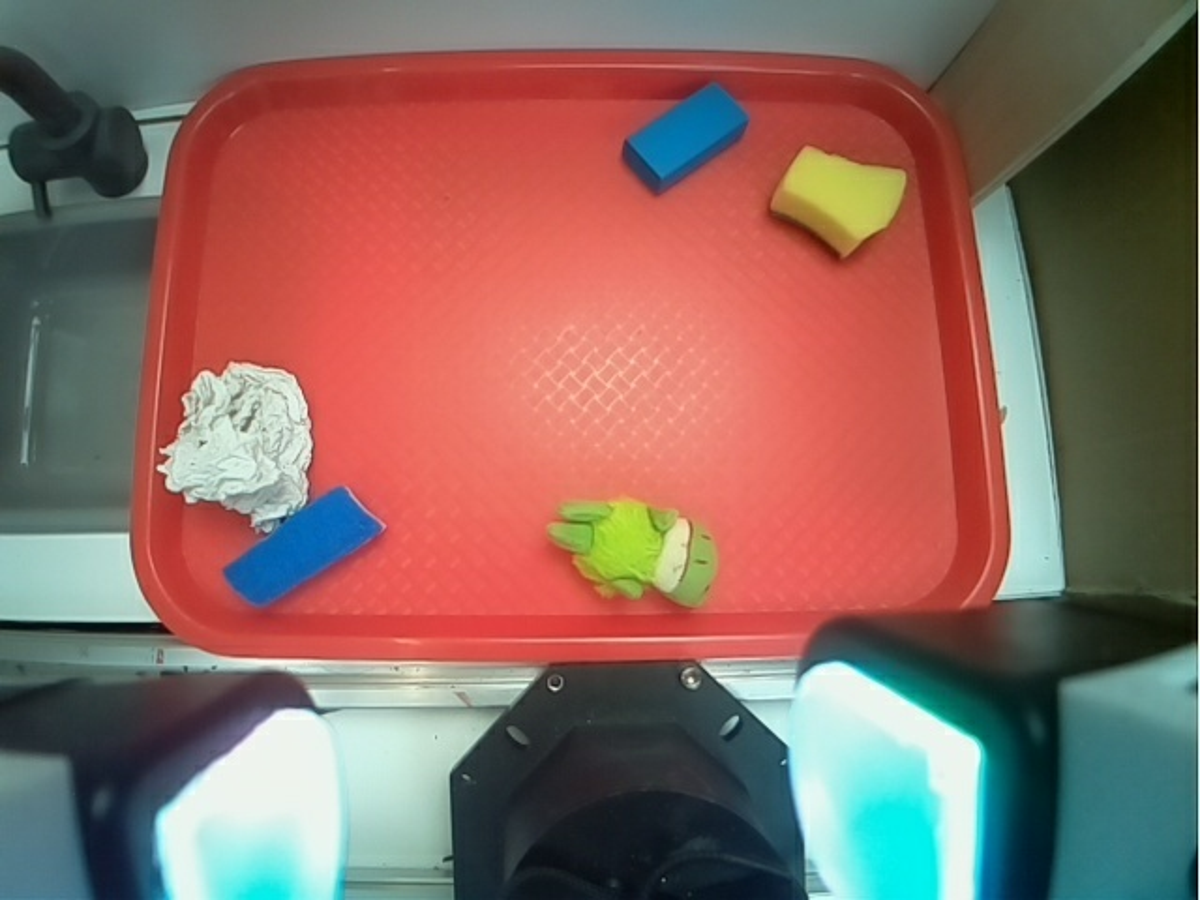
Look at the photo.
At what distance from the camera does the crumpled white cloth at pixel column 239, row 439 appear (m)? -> 0.282 meters
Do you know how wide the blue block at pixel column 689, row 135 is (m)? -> 0.033 meters
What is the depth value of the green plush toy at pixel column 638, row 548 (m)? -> 0.279 meters
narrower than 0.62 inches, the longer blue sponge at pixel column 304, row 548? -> no
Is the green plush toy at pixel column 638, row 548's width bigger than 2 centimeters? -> yes
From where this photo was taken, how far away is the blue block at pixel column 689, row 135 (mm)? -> 315 millimeters
